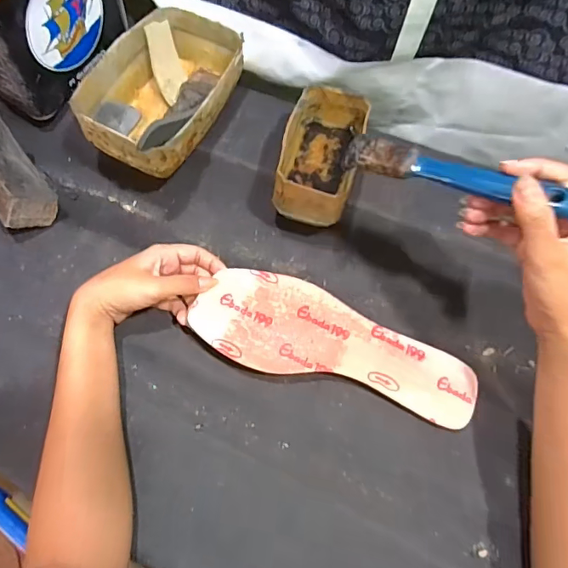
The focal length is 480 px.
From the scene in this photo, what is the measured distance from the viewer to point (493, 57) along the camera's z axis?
62.4 cm

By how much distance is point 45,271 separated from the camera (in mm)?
447

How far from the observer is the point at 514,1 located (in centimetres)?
55.8

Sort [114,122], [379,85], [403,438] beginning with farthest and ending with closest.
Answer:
[379,85] > [114,122] > [403,438]

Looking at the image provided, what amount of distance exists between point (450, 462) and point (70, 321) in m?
0.328

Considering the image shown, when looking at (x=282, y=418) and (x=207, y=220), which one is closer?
(x=282, y=418)

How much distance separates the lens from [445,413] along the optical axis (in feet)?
1.397

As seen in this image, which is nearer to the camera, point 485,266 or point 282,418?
point 282,418

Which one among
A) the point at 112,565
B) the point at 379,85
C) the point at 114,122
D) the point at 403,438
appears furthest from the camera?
the point at 379,85

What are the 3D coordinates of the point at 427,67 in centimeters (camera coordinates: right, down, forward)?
(18.5, -29.4, 65.1)

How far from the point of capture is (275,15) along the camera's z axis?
2.068 feet

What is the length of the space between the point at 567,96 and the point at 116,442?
66.9 cm

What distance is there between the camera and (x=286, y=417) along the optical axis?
1.398 ft

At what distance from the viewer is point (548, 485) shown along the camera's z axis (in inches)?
13.90

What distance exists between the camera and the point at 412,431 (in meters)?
0.424

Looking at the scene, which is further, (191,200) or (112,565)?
(191,200)

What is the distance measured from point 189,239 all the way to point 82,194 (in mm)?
143

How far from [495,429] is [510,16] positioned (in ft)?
1.521

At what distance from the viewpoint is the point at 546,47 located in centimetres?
59.3

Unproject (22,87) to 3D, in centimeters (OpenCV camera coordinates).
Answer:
(-28.2, -21.2, 46.1)

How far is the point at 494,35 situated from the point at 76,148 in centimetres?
52.3

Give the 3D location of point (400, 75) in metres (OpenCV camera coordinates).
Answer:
(0.153, -0.292, 0.665)

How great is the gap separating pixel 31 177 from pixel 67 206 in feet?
0.180
